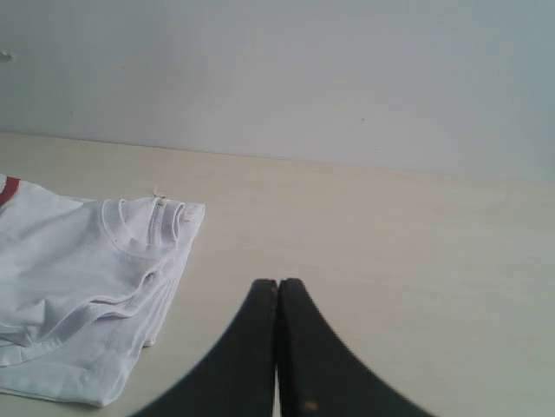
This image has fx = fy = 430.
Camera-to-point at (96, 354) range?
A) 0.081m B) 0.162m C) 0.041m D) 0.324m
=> D)
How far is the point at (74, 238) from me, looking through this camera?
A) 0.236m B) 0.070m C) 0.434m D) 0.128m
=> C)
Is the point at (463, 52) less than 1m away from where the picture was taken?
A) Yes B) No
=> A)
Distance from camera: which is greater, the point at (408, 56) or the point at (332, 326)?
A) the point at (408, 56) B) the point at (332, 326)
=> A)
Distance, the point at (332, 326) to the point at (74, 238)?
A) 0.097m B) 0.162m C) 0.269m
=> C)
